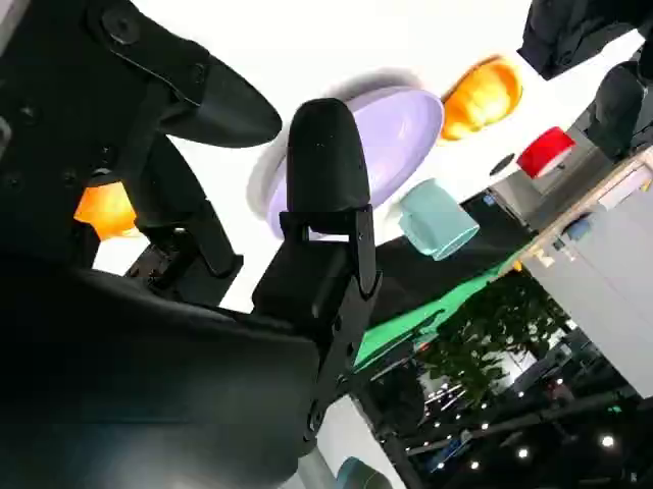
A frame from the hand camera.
[request] Is pixel 429,439 or pixel 398,357 the nearer one?
[reply] pixel 398,357
[request] Find the plate and give the pixel.
[reply] 400,137
